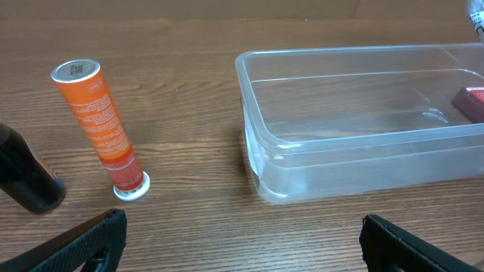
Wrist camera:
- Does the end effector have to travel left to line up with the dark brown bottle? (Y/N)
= Y.
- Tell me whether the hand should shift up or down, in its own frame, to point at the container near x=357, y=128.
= down
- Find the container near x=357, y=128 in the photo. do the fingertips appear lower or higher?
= Lower.
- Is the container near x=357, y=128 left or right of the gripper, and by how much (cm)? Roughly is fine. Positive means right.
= +15
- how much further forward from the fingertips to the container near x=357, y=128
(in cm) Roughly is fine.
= 23
